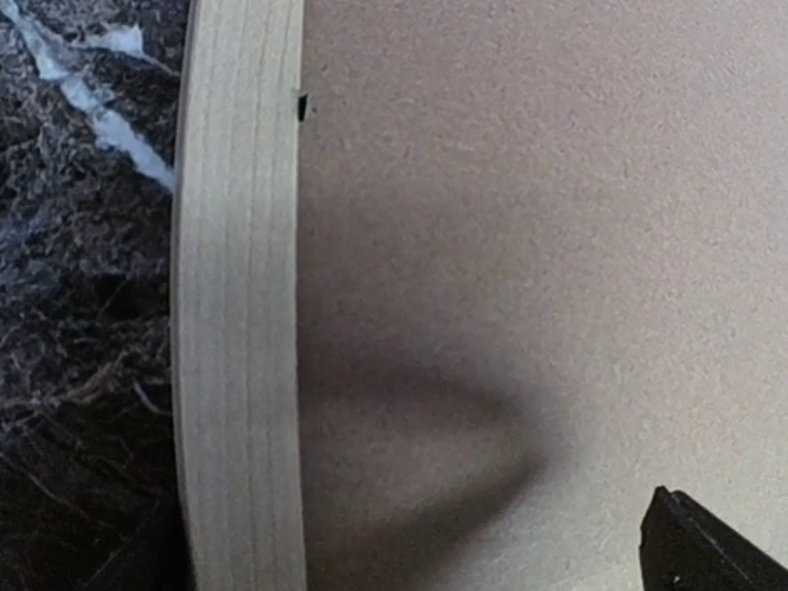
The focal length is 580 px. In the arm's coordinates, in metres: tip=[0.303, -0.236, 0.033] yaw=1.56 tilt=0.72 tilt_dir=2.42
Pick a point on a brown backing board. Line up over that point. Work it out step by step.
Brown backing board: pixel (617, 253)
Spot straight below the gripper: (388, 518)
Gap right in the image ≈ 0.062 m
Gap up in the image ≈ 0.052 m
Image right, in the arm's axes = (cos(yaw), sin(yaw)) = (cos(1.56), sin(1.56)) = (0.011, 1.000)
Image up, in the arm's axes = (-sin(yaw), cos(yaw)) = (-1.000, 0.011)
Move = gap right × image right + gap up × image up = 0.062 × (0.011, 1.000) + 0.052 × (-1.000, 0.011) = (-0.051, 0.063) m
Target = tip + move = (0.303, -0.236) + (-0.051, 0.063) = (0.252, -0.173) m
Length of the move = √((-0.051)² + 0.063²) = 0.081 m
Lined up already (within 0.02 m)? 0.081 ≥ 0.02, so no
